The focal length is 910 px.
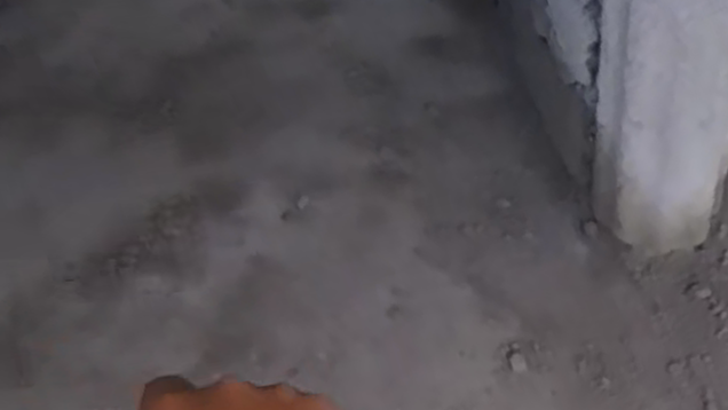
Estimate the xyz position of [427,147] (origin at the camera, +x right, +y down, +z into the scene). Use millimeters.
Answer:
(134, -122, 1915)

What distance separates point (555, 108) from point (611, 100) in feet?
0.95

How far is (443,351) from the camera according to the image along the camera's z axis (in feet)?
5.21

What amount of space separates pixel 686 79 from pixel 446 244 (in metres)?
0.61

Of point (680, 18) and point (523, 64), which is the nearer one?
point (680, 18)

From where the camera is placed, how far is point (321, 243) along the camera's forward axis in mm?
1812

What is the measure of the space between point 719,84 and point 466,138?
2.056 ft

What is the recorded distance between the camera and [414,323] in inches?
64.52

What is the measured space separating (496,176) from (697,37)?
63.7cm

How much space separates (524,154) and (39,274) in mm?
1005

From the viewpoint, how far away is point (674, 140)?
1419 millimetres

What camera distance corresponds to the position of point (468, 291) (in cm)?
167.2

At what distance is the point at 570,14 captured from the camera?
1635mm

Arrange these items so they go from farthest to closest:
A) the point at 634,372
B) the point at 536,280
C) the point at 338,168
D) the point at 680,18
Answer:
the point at 338,168 → the point at 536,280 → the point at 634,372 → the point at 680,18

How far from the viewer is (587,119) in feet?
5.53

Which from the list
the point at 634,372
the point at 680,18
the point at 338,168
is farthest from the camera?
the point at 338,168

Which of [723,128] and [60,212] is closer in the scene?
[723,128]

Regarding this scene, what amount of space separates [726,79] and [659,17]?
0.18 meters

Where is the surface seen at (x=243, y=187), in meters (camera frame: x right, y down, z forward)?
(-0.249, -0.038, 1.927)

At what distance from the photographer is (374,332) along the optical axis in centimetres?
164.1

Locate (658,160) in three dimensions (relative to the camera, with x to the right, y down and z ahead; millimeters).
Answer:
(488, -72, 1475)

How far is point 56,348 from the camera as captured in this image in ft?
6.20

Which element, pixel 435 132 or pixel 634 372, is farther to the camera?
pixel 435 132
